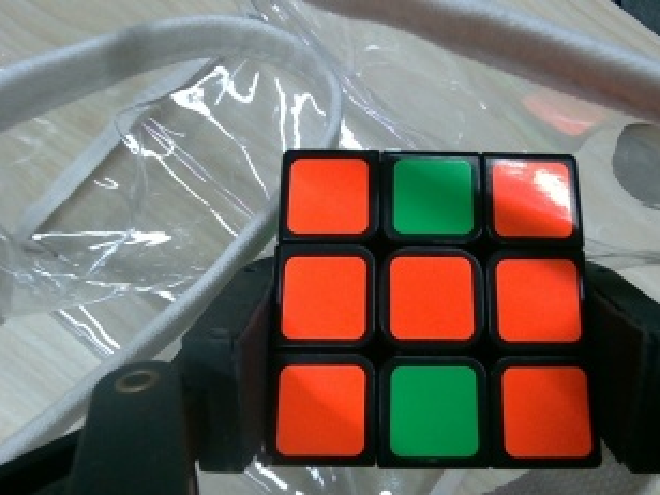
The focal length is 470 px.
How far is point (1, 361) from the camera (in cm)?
21.8
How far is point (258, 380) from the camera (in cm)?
7.4
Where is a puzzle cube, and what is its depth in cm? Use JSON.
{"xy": [431, 311], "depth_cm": 8.1}
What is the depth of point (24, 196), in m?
0.234
